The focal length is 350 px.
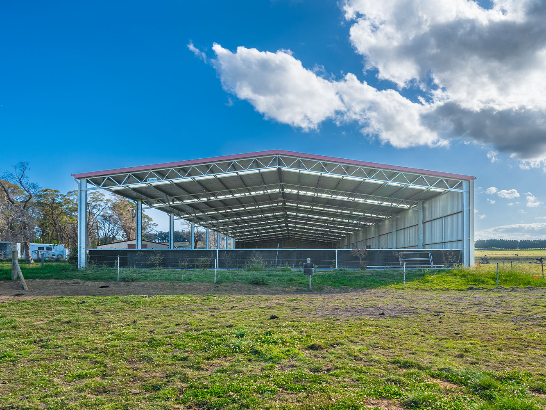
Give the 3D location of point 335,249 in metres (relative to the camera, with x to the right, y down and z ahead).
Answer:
(4.11, 2.94, 22.83)

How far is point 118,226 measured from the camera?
61.6 meters

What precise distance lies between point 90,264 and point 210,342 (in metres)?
21.1

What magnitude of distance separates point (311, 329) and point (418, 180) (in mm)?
21974

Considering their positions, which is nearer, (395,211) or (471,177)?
(471,177)

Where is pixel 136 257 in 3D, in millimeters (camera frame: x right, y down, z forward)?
(-9576, 3660, 24536)

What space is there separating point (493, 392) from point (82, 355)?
6.21 metres

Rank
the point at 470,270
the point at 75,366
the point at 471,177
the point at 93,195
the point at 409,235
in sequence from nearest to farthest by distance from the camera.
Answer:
the point at 75,366 < the point at 470,270 < the point at 471,177 < the point at 409,235 < the point at 93,195

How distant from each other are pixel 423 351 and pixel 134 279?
47.1 feet

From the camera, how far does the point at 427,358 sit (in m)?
5.57

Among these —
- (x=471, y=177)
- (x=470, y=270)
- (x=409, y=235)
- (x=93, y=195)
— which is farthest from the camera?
(x=93, y=195)

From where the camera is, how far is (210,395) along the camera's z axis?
432 cm

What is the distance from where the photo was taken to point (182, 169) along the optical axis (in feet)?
84.4

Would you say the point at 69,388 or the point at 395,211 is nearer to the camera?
the point at 69,388

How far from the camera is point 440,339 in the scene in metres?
6.73

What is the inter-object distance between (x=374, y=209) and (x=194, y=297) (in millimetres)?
29743

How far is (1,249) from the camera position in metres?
44.3

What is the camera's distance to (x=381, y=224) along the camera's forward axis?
146 feet

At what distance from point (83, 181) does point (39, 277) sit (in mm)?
9176

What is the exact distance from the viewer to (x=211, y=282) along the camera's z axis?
53.1ft

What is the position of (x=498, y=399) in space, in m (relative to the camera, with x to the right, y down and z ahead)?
(2.62, 2.26, 4.03)

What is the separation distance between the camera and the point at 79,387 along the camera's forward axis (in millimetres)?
4710
